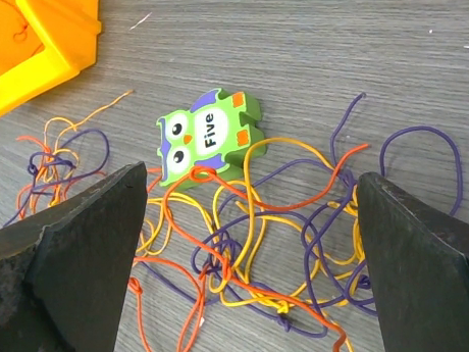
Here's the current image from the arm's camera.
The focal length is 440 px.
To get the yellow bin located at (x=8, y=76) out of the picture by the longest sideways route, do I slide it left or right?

Right

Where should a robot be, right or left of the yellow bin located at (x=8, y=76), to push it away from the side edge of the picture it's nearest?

Left

